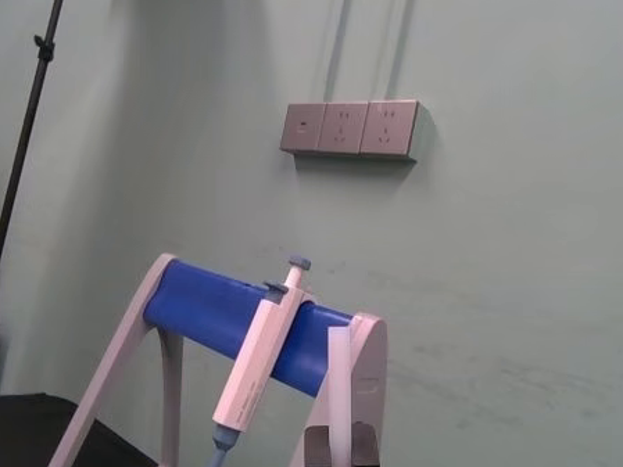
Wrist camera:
Let me check the distance from the spot at pixel (103, 273) to the spot at pixel (95, 261). I need it in feet. Answer: roughly 0.2 feet
Which is at less depth: the spot at pixel (591, 169) or the spot at pixel (103, 273)? Answer: the spot at pixel (591, 169)
Which object has the greater depth, the spot at pixel (183, 90) or the spot at pixel (275, 205)? Answer: the spot at pixel (183, 90)
